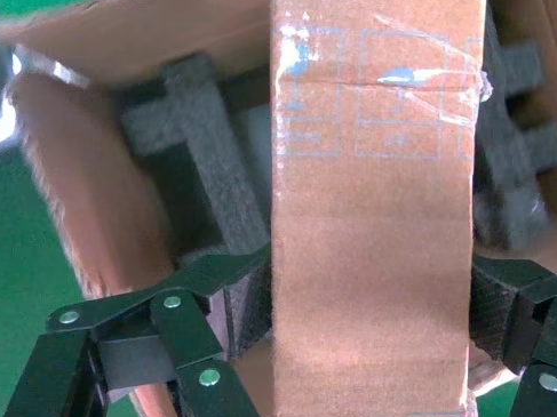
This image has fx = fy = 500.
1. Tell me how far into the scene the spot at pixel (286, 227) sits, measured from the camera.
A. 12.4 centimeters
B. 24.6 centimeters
A. 12.4 centimeters
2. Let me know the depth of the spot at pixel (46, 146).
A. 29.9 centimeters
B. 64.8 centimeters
A. 29.9 centimeters
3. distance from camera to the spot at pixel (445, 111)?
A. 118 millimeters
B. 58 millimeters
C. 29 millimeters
A. 118 millimeters
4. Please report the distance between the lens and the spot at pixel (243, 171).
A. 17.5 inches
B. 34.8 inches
A. 17.5 inches
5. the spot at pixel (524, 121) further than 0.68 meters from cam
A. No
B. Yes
A. No
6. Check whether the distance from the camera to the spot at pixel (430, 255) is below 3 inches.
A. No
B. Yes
A. No
